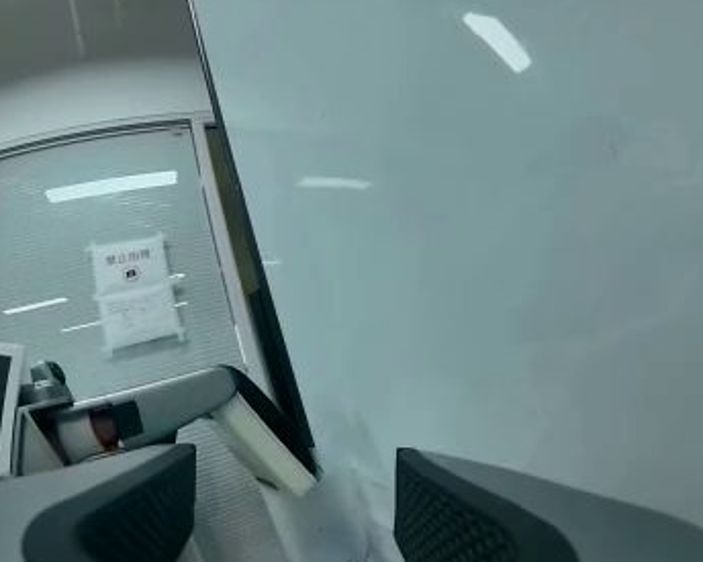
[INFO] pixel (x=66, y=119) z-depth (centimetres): 106.6
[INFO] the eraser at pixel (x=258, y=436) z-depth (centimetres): 18.1
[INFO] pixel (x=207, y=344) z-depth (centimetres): 117.8
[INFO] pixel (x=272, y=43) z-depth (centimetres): 21.8
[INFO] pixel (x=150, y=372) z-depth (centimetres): 102.8
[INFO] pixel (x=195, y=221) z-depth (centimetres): 129.0
